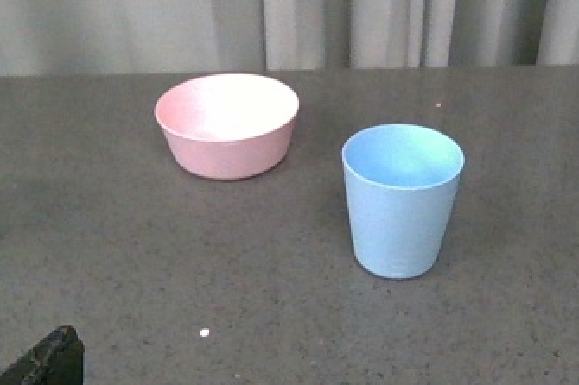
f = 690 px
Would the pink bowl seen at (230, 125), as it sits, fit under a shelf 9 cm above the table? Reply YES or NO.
YES.
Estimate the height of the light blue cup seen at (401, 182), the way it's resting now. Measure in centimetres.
Roughly 8.0 cm.
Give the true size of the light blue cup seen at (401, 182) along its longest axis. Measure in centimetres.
Roughly 10.2 cm.
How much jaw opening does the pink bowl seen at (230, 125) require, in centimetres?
Roughly 11.3 cm.
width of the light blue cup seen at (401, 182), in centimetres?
Roughly 6.5 cm.
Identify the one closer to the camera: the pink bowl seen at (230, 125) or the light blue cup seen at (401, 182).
The light blue cup.
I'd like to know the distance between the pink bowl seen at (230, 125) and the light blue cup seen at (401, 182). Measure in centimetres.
Roughly 21.0 cm.
